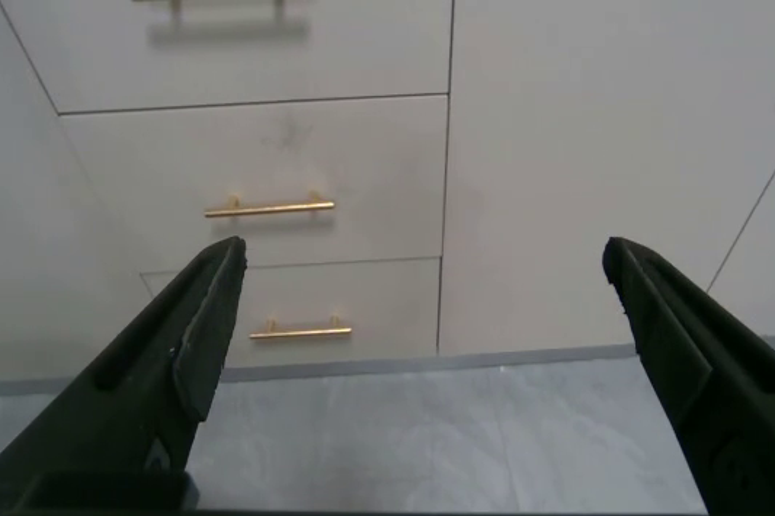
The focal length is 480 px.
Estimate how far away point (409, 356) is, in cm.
81.2
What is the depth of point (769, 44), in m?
0.48
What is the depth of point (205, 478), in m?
0.74
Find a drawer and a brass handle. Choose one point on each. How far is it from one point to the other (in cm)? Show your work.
Drawer: pixel (119, 58), depth ≈ 46.1 cm
Brass handle: pixel (329, 332), depth ≈ 73.4 cm
Offset across the image ≈ 35.1 cm
Depth offset = 73.4 - 46.1 = 27.3 cm
Straight-line distance = √(offset across the image² + depth offset²) = √(35.1² + 27.3²) = 44.5 cm
